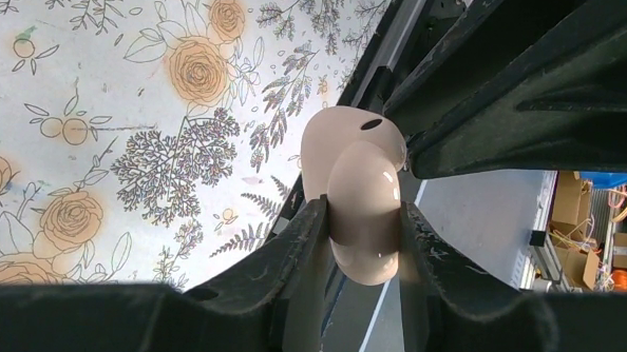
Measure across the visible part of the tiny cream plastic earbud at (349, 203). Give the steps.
Physical size ~ 5.5 cm
Endpoints: (345, 274), (356, 108)
Size in the image = sqrt((356 - 345)**2 + (274 - 108)**2) = 166 px
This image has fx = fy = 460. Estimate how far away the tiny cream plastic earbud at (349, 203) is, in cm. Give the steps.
Distance = focal length * physical size / size in the image = 460 * 5.5 / 166 = 15.2 cm
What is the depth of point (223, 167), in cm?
28.7
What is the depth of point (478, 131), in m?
0.125
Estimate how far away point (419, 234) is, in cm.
11.1
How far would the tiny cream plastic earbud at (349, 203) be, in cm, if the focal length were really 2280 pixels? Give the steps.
Distance = focal length * physical size / size in the image = 2280 * 5.5 / 166 = 75.5 cm
